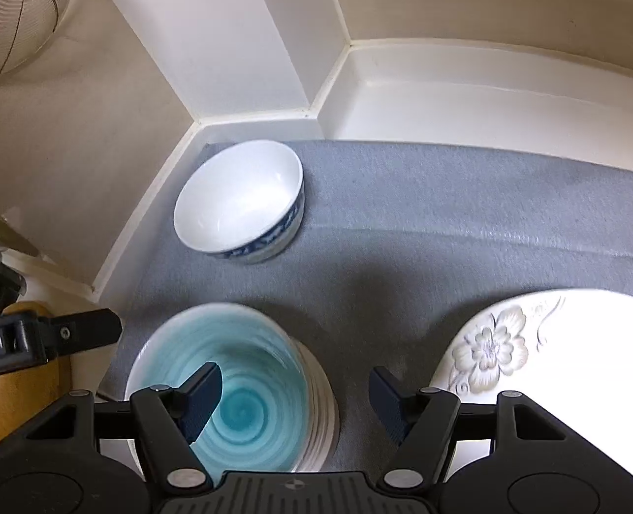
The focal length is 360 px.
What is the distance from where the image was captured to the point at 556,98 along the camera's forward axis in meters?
0.33

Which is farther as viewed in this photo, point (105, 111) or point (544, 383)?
point (105, 111)

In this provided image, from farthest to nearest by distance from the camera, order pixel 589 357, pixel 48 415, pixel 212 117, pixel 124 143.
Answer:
1. pixel 212 117
2. pixel 124 143
3. pixel 589 357
4. pixel 48 415

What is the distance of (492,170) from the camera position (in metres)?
0.30

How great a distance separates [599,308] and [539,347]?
4.9 cm

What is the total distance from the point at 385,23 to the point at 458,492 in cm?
44.8

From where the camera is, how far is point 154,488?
0.165 feet

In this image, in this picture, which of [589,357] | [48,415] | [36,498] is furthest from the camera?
[589,357]

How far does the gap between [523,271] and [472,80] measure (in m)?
0.25

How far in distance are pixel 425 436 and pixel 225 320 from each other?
122 millimetres

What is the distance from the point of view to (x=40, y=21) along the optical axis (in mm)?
177

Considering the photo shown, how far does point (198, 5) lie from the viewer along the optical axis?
259 millimetres

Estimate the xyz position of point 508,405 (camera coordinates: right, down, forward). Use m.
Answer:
(0.051, 0.037, 0.081)

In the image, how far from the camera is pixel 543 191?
277mm

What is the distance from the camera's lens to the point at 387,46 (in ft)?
1.26

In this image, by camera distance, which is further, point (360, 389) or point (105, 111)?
point (105, 111)

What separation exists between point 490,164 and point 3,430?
62.5 cm

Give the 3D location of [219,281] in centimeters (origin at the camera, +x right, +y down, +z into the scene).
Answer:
(-8.7, 2.2, 32.8)

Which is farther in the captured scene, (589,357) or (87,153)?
(87,153)

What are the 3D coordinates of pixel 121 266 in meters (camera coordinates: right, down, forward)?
(-0.187, 0.007, 0.323)

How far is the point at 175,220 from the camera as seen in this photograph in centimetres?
30.1

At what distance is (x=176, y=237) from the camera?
0.36 metres

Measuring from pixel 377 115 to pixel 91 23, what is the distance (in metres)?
0.31
